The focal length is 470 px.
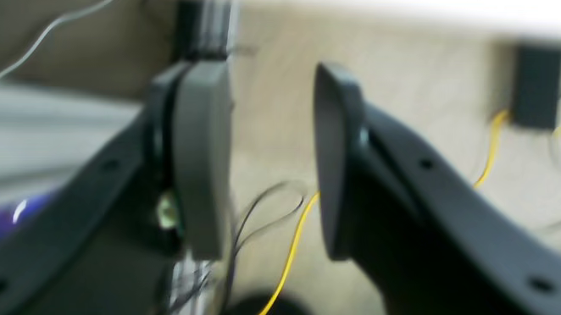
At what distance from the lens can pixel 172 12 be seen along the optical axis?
0.909m

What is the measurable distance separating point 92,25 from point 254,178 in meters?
0.450

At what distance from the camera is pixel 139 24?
0.911m

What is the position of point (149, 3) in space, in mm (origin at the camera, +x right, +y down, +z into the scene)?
(-264, -310, 908)

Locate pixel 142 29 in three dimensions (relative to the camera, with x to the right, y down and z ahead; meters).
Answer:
(-0.278, -0.259, 0.912)

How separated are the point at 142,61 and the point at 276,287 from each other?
20.58 inches

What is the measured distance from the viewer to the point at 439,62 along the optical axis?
909 millimetres

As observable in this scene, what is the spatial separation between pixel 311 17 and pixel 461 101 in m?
0.337

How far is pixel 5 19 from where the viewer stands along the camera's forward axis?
91.8cm

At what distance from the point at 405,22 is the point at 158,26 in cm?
49.3

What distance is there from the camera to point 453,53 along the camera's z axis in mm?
908

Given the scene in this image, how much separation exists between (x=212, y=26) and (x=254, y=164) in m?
0.284

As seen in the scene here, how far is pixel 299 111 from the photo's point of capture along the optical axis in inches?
36.17

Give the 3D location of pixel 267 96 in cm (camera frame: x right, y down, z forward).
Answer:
(-2.7, -12.1, 91.7)

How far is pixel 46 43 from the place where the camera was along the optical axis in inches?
36.05

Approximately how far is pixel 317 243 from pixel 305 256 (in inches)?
1.40

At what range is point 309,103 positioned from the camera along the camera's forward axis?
0.918 m

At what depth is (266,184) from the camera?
0.928 m
